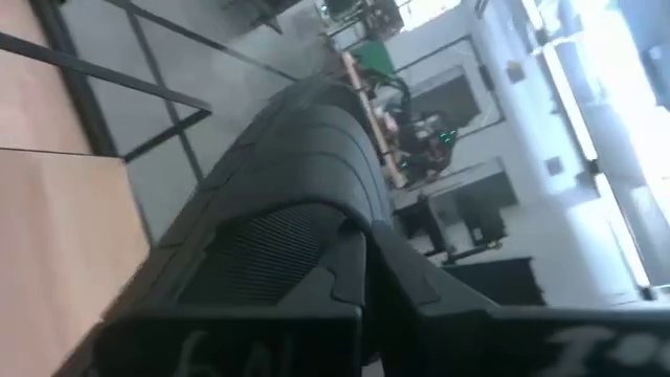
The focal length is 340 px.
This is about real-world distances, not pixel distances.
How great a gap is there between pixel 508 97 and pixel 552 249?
4.787 ft

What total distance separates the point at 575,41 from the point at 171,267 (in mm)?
3549

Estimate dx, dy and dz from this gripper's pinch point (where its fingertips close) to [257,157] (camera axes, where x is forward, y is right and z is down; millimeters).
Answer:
(17, -39, -29)

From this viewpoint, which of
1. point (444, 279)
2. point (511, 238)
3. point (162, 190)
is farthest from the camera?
point (511, 238)

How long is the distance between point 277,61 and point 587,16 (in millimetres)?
2668

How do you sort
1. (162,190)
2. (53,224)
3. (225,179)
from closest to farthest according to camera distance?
(225,179) → (53,224) → (162,190)

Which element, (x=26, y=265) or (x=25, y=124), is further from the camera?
(x=25, y=124)

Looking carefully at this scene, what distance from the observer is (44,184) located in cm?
30.2

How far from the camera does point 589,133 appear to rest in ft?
9.304

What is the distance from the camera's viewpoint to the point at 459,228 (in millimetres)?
2991

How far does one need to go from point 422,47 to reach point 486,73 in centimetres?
63.5

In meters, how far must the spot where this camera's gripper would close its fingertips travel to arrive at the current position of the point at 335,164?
0.029

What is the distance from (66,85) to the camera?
404 millimetres

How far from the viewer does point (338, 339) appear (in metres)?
0.034

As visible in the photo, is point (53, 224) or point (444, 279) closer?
point (444, 279)

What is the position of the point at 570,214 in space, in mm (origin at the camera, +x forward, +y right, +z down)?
(3047, 2135, 253)

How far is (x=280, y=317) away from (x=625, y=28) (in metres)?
3.633

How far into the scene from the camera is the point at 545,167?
3.054 m

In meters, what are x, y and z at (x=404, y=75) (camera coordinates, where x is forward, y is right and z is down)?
(3.279, 0.683, -1.065)

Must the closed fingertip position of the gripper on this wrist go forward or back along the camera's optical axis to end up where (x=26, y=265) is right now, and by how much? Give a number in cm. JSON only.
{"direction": "forward", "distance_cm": 15.9}

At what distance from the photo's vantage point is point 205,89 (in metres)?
2.271

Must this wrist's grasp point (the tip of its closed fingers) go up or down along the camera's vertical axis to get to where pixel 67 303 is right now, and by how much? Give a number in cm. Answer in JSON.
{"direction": "down", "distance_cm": 8.0}

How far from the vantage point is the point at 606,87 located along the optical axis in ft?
8.926

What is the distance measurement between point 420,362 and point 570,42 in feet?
11.583

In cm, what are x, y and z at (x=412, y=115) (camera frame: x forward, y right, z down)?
(323.7, 75.3, -67.1)

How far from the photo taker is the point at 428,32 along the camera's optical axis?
3.197m

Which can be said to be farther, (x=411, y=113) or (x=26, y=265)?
(x=411, y=113)
